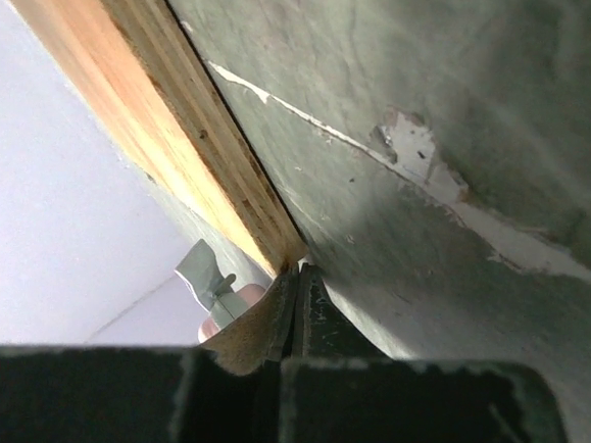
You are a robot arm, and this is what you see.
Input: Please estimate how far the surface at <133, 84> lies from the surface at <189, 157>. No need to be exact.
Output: 1 in.
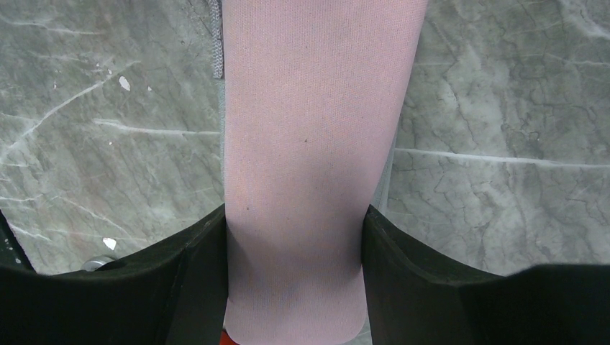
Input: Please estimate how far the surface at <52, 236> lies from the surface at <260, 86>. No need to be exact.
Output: 8 in.
